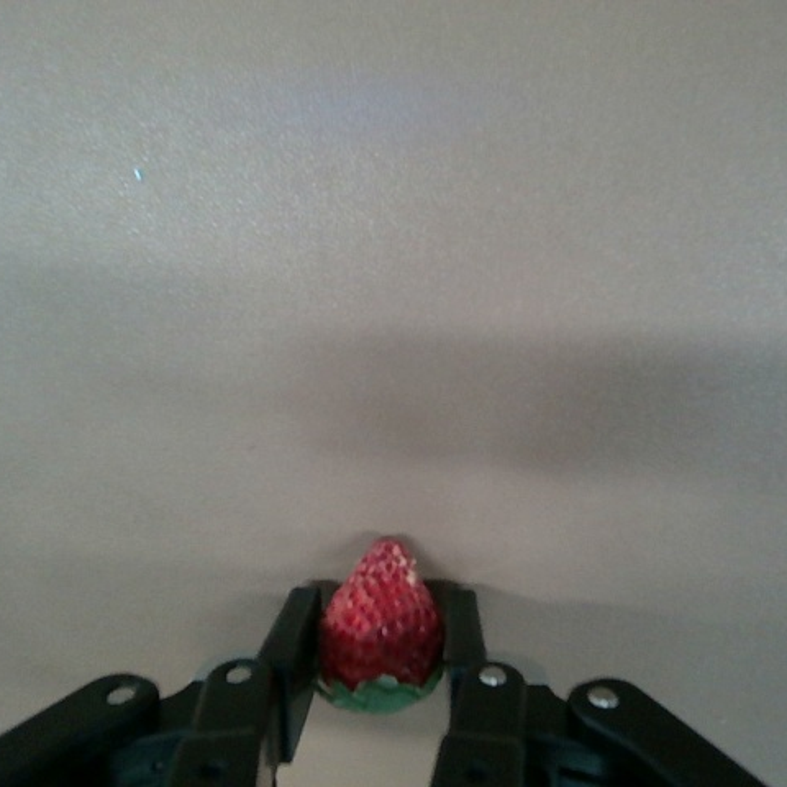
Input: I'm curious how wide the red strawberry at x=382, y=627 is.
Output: 2.5 centimeters
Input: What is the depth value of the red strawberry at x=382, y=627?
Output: 13.7 centimeters
